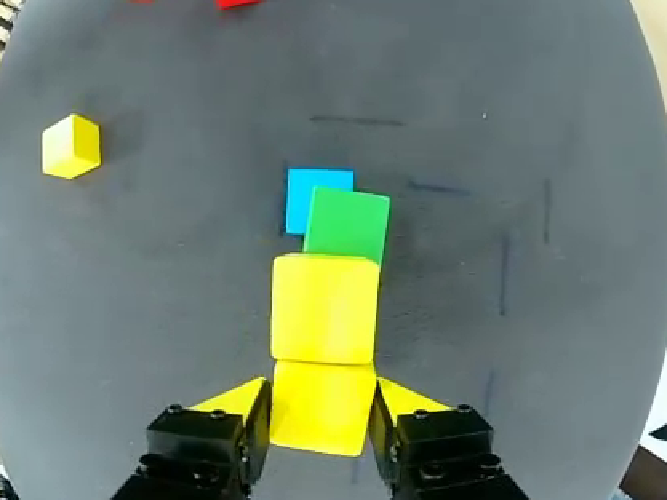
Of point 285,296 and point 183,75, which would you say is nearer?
point 285,296

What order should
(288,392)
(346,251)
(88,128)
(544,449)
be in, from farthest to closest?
1. (544,449)
2. (88,128)
3. (346,251)
4. (288,392)

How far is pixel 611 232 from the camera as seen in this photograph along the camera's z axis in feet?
0.599

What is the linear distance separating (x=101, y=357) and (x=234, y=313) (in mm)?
107

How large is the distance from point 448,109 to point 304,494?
26.4cm

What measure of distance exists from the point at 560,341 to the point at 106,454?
34.4 centimetres

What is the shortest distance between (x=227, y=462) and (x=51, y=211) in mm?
225

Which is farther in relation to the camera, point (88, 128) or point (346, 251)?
point (88, 128)

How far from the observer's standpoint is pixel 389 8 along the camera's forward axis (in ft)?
0.588

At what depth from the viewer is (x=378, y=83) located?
0.592 ft

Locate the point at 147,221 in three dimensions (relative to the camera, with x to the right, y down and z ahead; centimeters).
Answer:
(-11.1, -1.8, 18.0)

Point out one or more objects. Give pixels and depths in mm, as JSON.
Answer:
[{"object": "yellow cube", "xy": [323, 417], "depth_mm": 90}]

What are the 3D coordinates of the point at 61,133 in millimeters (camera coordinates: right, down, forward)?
(-166, -73, 148)

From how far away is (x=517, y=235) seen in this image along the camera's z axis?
0.599 feet

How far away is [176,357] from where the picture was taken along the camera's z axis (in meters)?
0.182

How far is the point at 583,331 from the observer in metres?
0.184

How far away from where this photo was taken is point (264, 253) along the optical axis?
0.595ft

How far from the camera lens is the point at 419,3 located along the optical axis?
0.588ft
